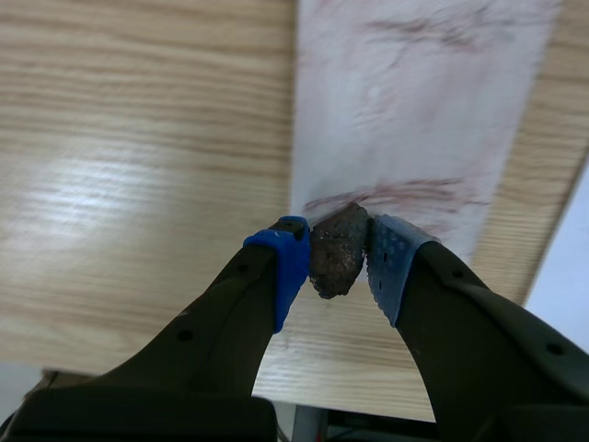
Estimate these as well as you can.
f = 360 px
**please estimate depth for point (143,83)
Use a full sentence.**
In camera coordinates, point (143,83) has a depth of 112 mm.

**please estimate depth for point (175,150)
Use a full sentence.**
In camera coordinates, point (175,150) has a depth of 122 mm.

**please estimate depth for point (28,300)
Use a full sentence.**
In camera coordinates, point (28,300) has a depth of 163 mm.

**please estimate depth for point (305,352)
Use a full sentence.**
In camera coordinates, point (305,352) has a depth of 163 mm.

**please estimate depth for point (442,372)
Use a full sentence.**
In camera coordinates, point (442,372) has a depth of 103 mm.

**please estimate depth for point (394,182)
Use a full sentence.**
In camera coordinates, point (394,182) has a depth of 109 mm.

